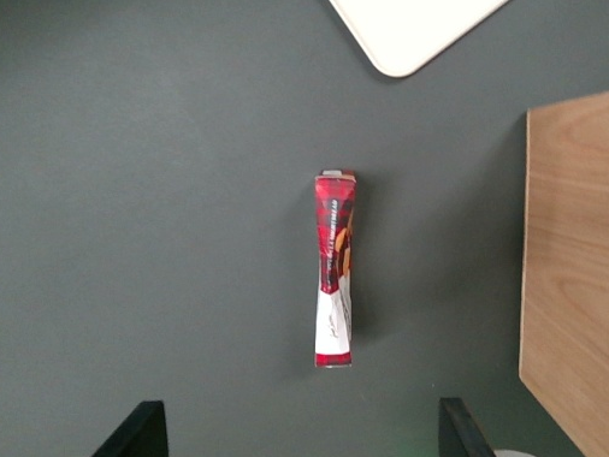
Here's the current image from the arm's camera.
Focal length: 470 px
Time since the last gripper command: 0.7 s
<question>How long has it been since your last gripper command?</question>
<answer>It has been 0.7 s since my last gripper command.</answer>
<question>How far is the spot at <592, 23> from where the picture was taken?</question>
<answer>Roughly 53.1 centimetres.</answer>
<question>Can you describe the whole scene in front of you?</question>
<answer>A slim printed package lies near the middle of a plain dark grey surface. A wooden object with visible grain sits at the right edge, and a pale object with a rounded corner is partly visible at the top. Two dark gripper fingers show at the bottom of the view.</answer>
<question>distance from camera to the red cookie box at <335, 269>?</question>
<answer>Roughly 48.9 centimetres.</answer>
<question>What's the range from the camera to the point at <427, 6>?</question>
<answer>Roughly 53.3 centimetres.</answer>
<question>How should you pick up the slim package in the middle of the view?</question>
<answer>Grip gently across its narrow sides.</answer>
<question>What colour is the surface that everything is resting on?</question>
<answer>Dark grey</answer>
